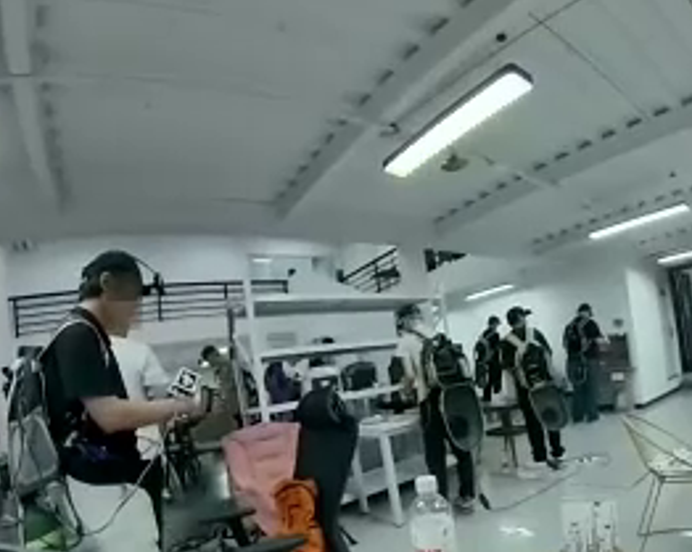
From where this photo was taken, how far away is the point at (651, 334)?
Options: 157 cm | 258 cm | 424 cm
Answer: 424 cm
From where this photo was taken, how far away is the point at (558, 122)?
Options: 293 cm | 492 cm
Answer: 293 cm
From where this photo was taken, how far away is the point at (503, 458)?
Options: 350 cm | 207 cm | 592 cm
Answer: 350 cm
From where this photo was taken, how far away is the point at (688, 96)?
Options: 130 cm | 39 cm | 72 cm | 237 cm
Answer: 237 cm
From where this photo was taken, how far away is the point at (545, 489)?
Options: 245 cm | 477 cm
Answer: 245 cm
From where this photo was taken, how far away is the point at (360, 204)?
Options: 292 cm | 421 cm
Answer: 421 cm
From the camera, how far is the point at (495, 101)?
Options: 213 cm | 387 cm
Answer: 213 cm
